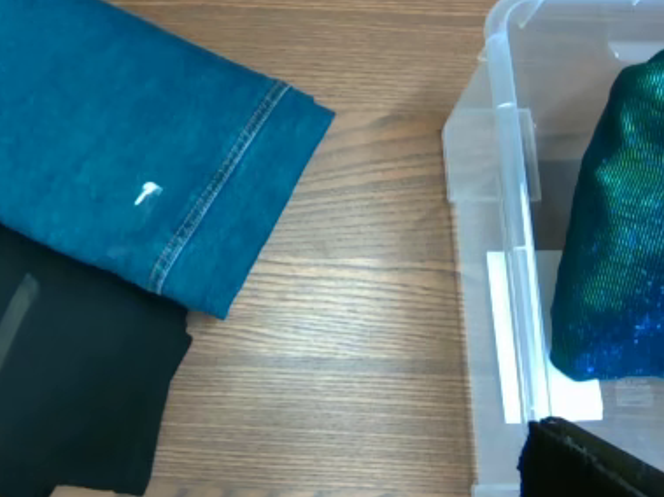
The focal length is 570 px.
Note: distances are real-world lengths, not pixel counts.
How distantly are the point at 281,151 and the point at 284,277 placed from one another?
0.093m

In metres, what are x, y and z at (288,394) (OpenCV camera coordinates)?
(-0.032, 0.104, 0.407)

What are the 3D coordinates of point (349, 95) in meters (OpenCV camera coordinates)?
(0.013, -0.123, 0.461)

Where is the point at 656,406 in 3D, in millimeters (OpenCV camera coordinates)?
(233, 115, 445)

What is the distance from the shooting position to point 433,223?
449 mm

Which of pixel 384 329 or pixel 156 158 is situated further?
pixel 384 329

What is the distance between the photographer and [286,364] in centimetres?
41.1

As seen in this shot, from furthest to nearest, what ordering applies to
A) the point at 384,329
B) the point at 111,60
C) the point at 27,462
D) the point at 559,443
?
the point at 384,329 > the point at 111,60 > the point at 27,462 > the point at 559,443

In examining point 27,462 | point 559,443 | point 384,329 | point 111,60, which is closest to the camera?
point 559,443

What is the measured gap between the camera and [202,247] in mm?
362

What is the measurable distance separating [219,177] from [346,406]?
185mm

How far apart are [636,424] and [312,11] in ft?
1.317

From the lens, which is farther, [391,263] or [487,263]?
[391,263]

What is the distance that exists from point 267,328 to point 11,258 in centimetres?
18.2

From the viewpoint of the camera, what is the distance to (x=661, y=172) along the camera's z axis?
12.38 inches

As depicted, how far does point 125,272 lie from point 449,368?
240mm

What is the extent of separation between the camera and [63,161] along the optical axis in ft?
1.181

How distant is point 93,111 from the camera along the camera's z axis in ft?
1.209

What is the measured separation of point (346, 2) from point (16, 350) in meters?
0.372

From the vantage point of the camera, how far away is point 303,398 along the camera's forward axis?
40.8 cm

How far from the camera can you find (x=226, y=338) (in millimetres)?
408

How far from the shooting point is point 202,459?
0.390 meters

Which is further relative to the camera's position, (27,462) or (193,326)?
(193,326)
